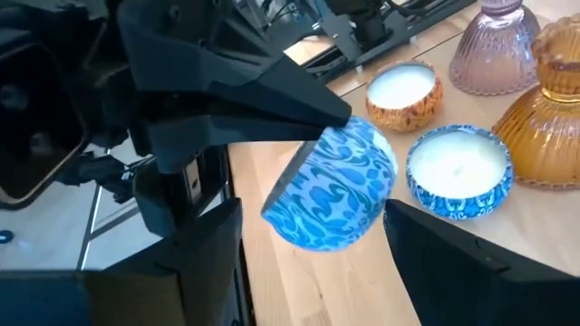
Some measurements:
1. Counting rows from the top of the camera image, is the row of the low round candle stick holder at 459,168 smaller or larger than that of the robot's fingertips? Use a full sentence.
The row number is smaller for the low round candle stick holder at 459,168.
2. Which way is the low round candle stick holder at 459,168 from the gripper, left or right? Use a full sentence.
Compared with the jaws, the low round candle stick holder at 459,168 is off to the right.
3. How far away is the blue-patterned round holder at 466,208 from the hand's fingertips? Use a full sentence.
Measured at the fingertips, my distance to the blue-patterned round holder at 466,208 is 117 mm.
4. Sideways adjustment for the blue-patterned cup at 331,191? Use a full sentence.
The arm's lateral step to align the jaws with the blue-patterned cup at 331,191 is 4 mm right.
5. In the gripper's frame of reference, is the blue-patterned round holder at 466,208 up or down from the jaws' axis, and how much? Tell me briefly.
Go 32 mm down.
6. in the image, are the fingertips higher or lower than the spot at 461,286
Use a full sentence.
In the image, the fingertips appear higher than the spot at 461,286.
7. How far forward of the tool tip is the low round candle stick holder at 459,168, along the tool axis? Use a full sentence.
The low round candle stick holder at 459,168 lies ahead of the gripper tips, along the gripper axis, by 81 mm.
